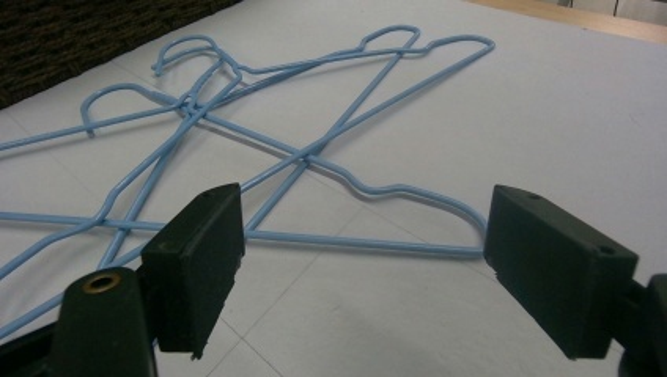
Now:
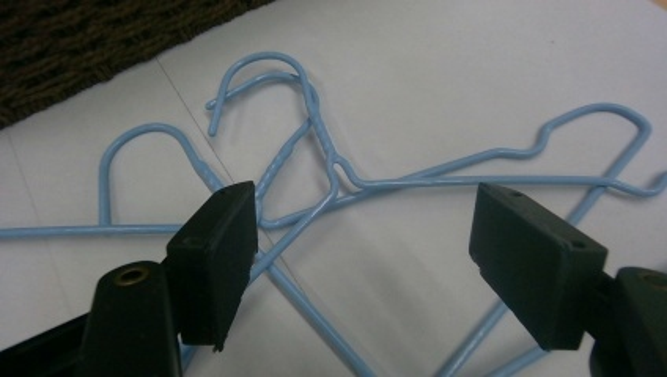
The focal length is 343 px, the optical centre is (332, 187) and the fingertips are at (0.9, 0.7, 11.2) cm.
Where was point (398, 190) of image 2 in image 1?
[283, 79]
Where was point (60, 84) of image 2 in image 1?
[44, 74]
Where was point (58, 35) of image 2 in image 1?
[45, 39]
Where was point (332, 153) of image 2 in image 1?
[235, 64]
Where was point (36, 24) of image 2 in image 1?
[31, 30]
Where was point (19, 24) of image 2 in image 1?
[20, 29]
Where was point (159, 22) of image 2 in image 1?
[111, 34]
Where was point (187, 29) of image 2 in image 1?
[131, 39]
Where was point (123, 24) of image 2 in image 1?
[87, 34]
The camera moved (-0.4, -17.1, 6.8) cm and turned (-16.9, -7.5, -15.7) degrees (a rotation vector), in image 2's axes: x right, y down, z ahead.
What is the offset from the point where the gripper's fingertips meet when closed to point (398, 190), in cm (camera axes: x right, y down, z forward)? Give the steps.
In image 1: (283, 79)
Lens distortion: small
Corrected for the turn = (283, 79) rotated by (16.9, 7.5, 15.7) degrees = (375, -50)
Shift in y = -50 − 190 = -240 px
Pixels from centre = -50 − 187 = -237 px
Depth = (focal length × move down − pixels from centre × move ahead) ÷ shift = (343 × (-17.1) − (-237) × 6.8) ÷ (-240) = (-5865.3 − (-1611.6)) ÷ (-240) = -4253.7 ÷ (-240) = 17.7 cm
Right of the camera = (x − centre x) × depth ÷ focal length = (398 − 332) × 17.7 ÷ 343 = 3.4 cm
Down from the camera = (y − centre y) × depth ÷ focal length = (190 − 187) × 17.7 ÷ 343 = 0.2 cm
Offset = (right, down, depth) − fingertips = (3.4, 0.2, 17.7) − (0.9, 0.7, 11.2) = (2.5, -0.5, 6.5) cm
Between the fingers? no
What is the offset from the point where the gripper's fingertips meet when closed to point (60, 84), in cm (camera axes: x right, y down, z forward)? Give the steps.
In image 1: (44, 74)
Lens distortion: small
Corrected for the turn = (44, 74) rotated by (16.9, 7.5, 15.7) degrees = (126, -115)
Shift in y = -115 − 84 = -199 px
Pixels from centre = -115 − 187 = -302 px
Depth = (focal length × move down − pixels from centre × move ahead) ÷ shift = (343 × (-17.1) − (-302) × 6.8) ÷ (-199) = (-5865.3 − (-2053.6)) ÷ (-199) = -3811.7 ÷ (-199) = 19.2 cm
Right of the camera ≈ -15.4 cm
Down from the camera ≈ -5.9 cm
Offset = (right, down, depth) − fingertips = (-15.4, -5.9, 19.2) − (0.9, 0.7, 11.2) = (-16.3, -6.6, 8.0) cm
Between the fingers? no
